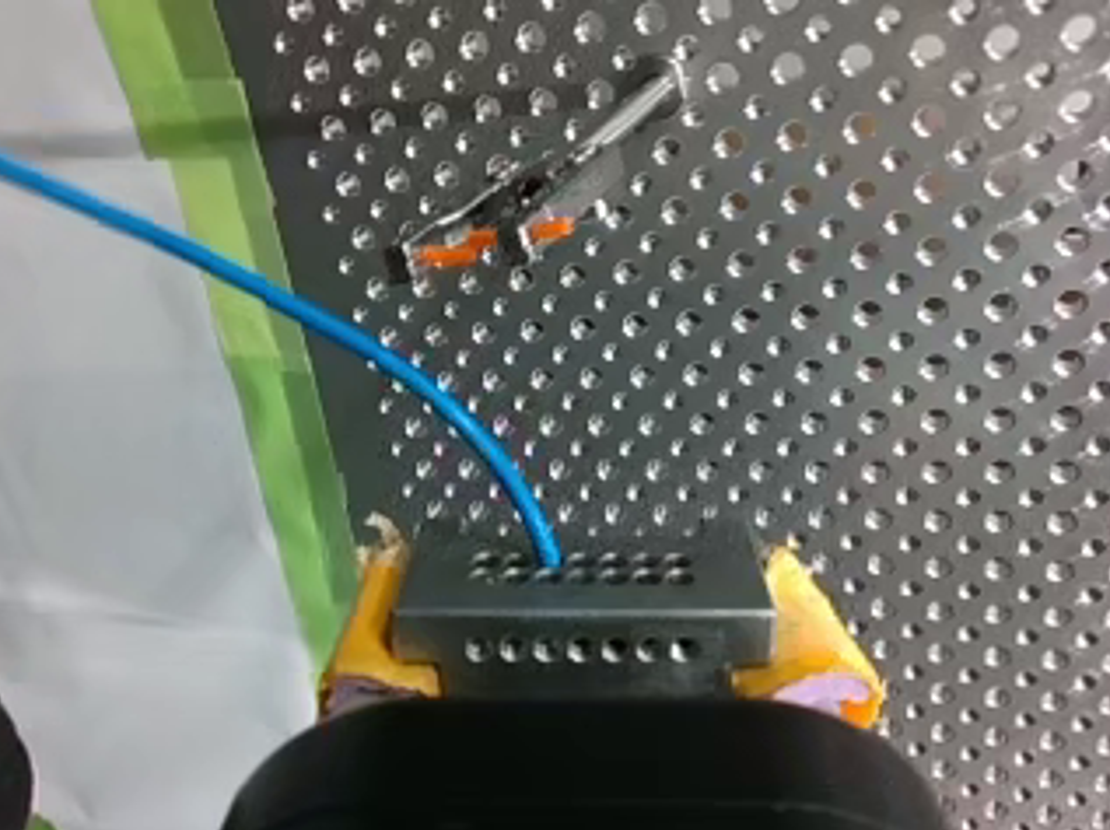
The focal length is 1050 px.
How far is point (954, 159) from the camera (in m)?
0.32
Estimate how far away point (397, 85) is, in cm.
36.3
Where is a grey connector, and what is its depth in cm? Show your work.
Position in the image: (583, 590)
Endpoints: (393, 609), (772, 609)
Size in the image = 772 - 393 = 379 px
Physical size ≈ 4.0 cm
Depth = focal length × physical size / size in the image = 1050 × 4.0 / 379 = 11.1 cm
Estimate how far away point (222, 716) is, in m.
0.57
